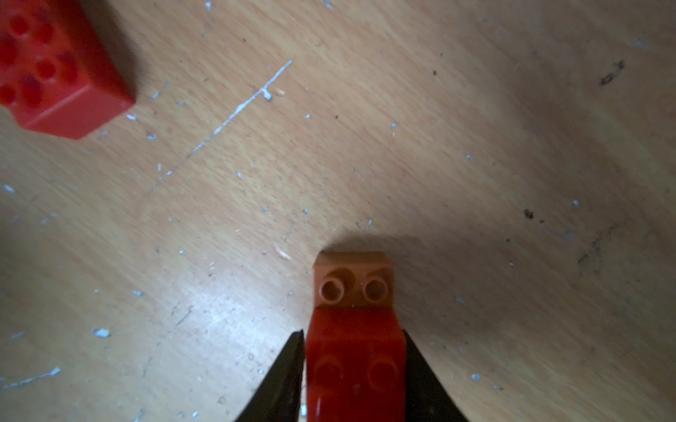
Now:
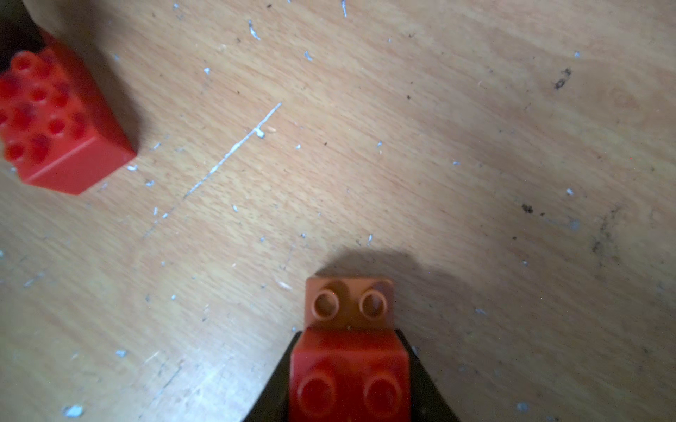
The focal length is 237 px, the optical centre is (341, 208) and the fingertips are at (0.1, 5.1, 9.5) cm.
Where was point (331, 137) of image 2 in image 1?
[344, 110]
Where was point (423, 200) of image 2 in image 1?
[428, 192]
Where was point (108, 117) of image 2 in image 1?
[101, 55]
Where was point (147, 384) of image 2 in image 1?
[162, 320]
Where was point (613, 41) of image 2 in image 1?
out of view
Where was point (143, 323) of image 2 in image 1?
[155, 271]
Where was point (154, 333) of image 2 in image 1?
[166, 280]
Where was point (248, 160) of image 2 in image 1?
[253, 125]
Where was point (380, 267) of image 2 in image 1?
[375, 250]
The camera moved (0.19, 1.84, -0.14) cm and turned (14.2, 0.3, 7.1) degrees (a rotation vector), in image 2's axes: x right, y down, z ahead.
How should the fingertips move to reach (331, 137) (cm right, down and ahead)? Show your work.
Match in image 1: (344, 110)
Lens distortion: small
With the camera's turn undone = (344, 110) rotated by (-14.2, -0.3, -7.1) degrees = (335, 174)
Shift in y = 174 − 137 = 37 px
Pixels from centre = 174 − 208 = -34 px
Depth = (focal length × move down − pixels from centre × move ahead) / shift = (237 × 1.84 − (-34) × (-0.14)) / 37 = (436.08 − 4.76) / 37 = 431.32 / 37 = 11.7 cm
Right of the camera ≈ -0.5 cm
Down from the camera ≈ -3.3 cm
From the fingertips = (right, down, depth) − fingertips = (-0.5, -3.3, 11.7) − (0.1, 5.1, 9.5) = (-0.6, -8.4, 2.2) cm
Between the fingers? no
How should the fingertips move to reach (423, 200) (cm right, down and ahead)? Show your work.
Match in image 1: (428, 192)
Lens distortion: small
With the camera's turn undone = (428, 192) rotated by (-14.2, -0.3, -7.1) degrees = (428, 240)
Shift in y = 240 − 200 = 40 px
Pixels from centre = 240 − 208 = 32 px
Depth = (focal length × move down − pixels from centre × move ahead) / shift = (237 × 1.84 − 32 × (-0.14)) / 40 = (436.08 − (-4.48)) / 40 = 440.56 / 40 = 11.0 cm
Right of the camera = (x − centre x) × depth / focal length = (423 − 341) × 11.0 / 237 = 3.8 cm
Down from the camera = (y − centre y) × depth / focal length = (200 − 208) × 11.0 / 237 = -0.4 cm
From the fingertips = (right, down, depth) − fingertips = (3.8, -0.4, 11.0) − (0.1, 5.1, 9.5) = (3.7, -5.5, 1.5) cm
Between the fingers? no
